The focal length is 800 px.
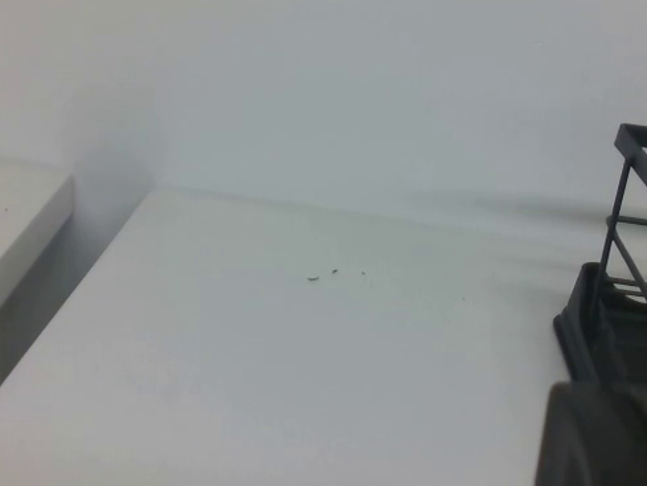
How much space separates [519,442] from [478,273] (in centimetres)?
17.4

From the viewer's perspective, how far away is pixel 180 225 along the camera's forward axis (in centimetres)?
57.6

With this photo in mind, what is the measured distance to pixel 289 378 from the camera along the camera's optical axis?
435 millimetres

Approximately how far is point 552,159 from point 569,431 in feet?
1.652

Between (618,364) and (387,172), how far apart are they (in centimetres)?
22.7

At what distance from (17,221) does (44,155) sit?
0.302ft

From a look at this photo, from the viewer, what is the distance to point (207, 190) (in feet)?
2.046

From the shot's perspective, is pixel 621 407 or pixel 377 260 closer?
pixel 621 407

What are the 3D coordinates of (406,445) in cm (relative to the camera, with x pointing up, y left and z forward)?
(-10.1, -4.1, 39.9)

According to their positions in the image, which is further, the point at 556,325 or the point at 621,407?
the point at 556,325

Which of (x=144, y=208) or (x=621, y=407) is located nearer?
(x=621, y=407)

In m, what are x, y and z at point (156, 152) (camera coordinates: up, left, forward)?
(0.069, 0.128, 0.613)

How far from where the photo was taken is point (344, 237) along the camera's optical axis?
0.589m

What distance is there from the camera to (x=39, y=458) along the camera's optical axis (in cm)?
36.1

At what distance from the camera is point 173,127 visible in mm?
601

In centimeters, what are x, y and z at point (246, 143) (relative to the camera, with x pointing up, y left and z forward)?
(7.5, 5.8, 60.1)

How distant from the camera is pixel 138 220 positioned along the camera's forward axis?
57.5 cm

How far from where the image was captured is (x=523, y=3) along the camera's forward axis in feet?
1.736

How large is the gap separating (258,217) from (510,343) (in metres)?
0.211

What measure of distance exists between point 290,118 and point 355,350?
0.200 meters

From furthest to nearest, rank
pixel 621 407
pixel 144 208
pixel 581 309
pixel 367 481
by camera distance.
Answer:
pixel 144 208, pixel 581 309, pixel 367 481, pixel 621 407

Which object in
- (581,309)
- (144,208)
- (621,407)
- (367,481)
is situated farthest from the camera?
(144,208)

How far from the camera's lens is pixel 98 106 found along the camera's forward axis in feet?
1.969
